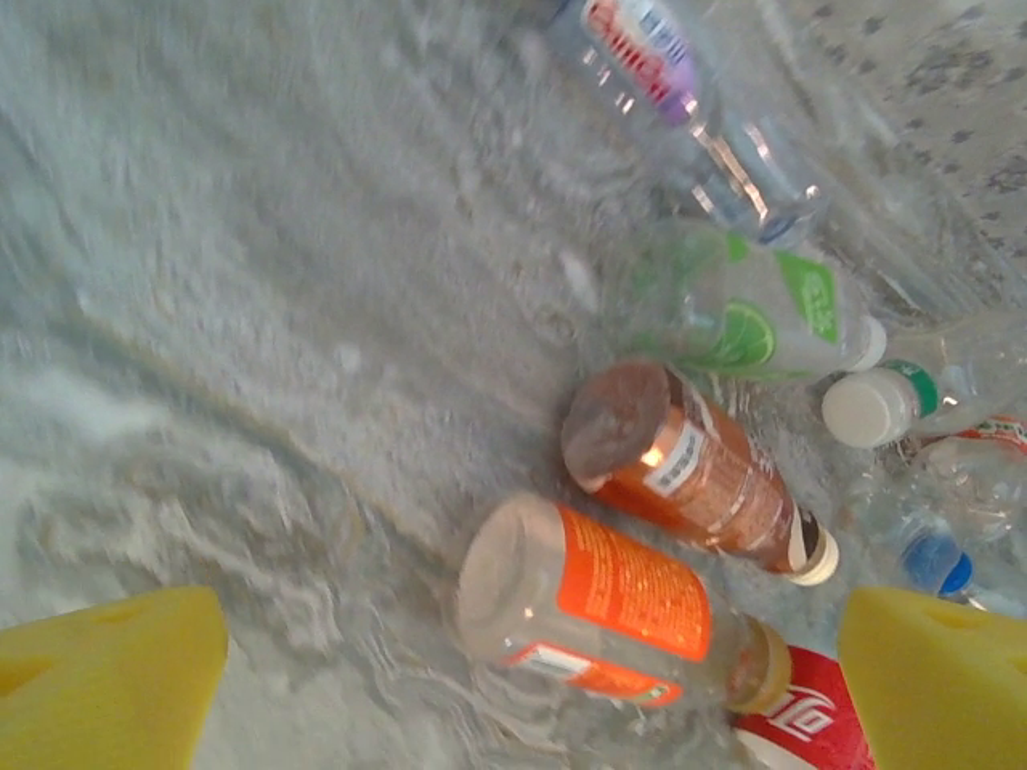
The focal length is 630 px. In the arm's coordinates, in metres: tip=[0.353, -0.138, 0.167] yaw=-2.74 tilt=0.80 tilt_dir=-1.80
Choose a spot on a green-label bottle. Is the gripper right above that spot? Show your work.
Green-label bottle: at (730, 307)
Spot straight below the gripper: (307, 549)
Gap right in the picture ≈ 0.146 m
Gap up in the picture ≈ 0.094 m
Picture right, in the arm's axes = (cos(yaw), sin(yaw)) = (cos(-2.74), sin(-2.74)) = (-0.920, -0.391)
Picture up, in the arm's axes = (-sin(yaw), cos(yaw)) = (0.391, -0.920)
Move = gap right × picture right + gap up × picture up = 0.146 × (-0.920, -0.391) + 0.094 × (0.391, -0.920) = (-0.098, -0.144) m
New position = tip + move = (0.353, -0.138) + (-0.098, -0.144) = (0.255, -0.282) m
Length of the move = √((-0.098)² + (-0.144)²) = 0.174 m
Lined up (within 0.02 m)? 0.174 ≥ 0.02, so no
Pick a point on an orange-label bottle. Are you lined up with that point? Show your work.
Orange-label bottle: at (602, 602)
Spot straight below the gripper: (307, 549)
Gap right in the picture ≈ 0.079 m
Gap up in the picture ≈ -0.015 m
Picture right, in the arm's axes = (cos(yaw), sin(yaw)) = (cos(-2.74), sin(-2.74)) = (-0.920, -0.391)
Picture up, in the arm's axes = (-sin(yaw), cos(yaw)) = (0.391, -0.920)
Move = gap right × picture right + gap up × picture up = 0.079 × (-0.920, -0.391) + (-0.015) × (0.391, -0.920) = (-0.079, -0.017) m
New position = tip + move = (0.353, -0.138) + (-0.079, -0.017) = (0.274, -0.155) m
Length of the move = √((-0.079)² + (-0.017)²) = 0.081 m
Lined up (within 0.02 m)? 0.081 ≥ 0.02, so no
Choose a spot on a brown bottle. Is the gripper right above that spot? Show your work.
Brown bottle: at (690, 472)
Spot straight below the gripper: (307, 549)
Gap right in the picture ≈ 0.120 m
Gap up in the picture ≈ 0.027 m
Picture right, in the arm's axes = (cos(yaw), sin(yaw)) = (cos(-2.74), sin(-2.74)) = (-0.920, -0.391)
Picture up, in the arm's axes = (-sin(yaw), cos(yaw)) = (0.391, -0.920)
Move = gap right × picture right + gap up × picture up = 0.120 × (-0.920, -0.391) + 0.027 × (0.391, -0.920) = (-0.100, -0.072) m
New position = tip + move = (0.353, -0.138) + (-0.100, -0.072) = (0.253, -0.210) m
Length of the move = √((-0.100)² + (-0.072)²) = 0.123 m
Lined up (within 0.02 m)? 0.123 ≥ 0.02, so no
